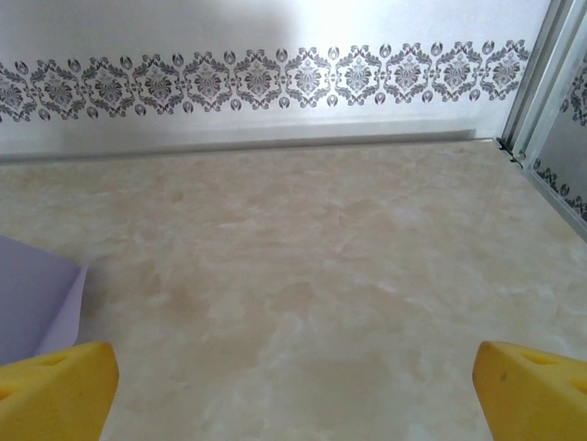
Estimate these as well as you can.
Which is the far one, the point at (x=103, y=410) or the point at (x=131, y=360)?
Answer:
The point at (x=131, y=360).
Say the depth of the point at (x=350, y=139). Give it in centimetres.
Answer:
Around 48.0 cm.
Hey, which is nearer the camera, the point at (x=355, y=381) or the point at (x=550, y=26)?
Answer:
The point at (x=355, y=381).
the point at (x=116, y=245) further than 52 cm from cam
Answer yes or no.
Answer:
No.
